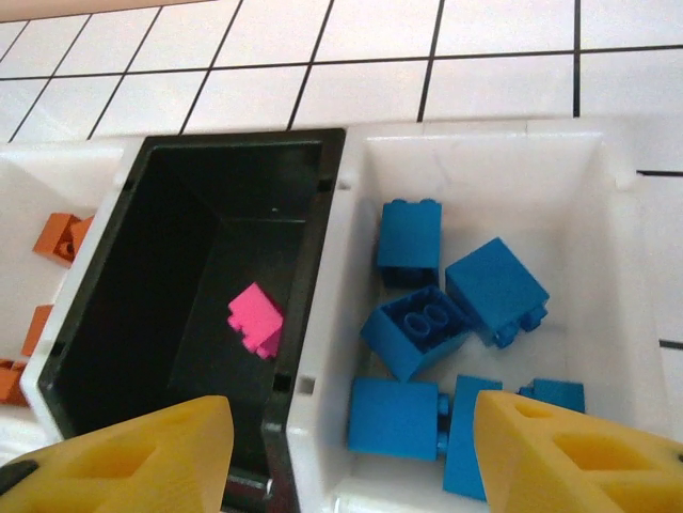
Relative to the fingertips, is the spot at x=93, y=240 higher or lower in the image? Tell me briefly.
In the image, the spot at x=93, y=240 appears higher than the fingertips.
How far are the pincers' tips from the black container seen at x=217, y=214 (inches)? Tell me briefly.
roughly 8.8 inches
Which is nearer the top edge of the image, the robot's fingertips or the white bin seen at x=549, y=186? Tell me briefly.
The white bin seen at x=549, y=186 is closer to the top edge than the robot's fingertips.
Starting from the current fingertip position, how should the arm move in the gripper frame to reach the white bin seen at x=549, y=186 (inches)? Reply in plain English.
3.8 inches right, 0.6 inches up and 4.9 inches forward, relative to the hand.
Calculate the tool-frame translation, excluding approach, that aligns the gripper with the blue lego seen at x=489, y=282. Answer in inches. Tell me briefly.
Go 2.7 inches right and 1.1 inches down.
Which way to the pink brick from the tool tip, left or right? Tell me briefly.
Pretty sure it's left.
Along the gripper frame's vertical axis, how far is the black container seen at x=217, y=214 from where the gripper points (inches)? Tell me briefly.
The gripper should go 1.1 inches down.
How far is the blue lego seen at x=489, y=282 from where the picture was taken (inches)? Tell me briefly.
Approximately 8.0 inches.
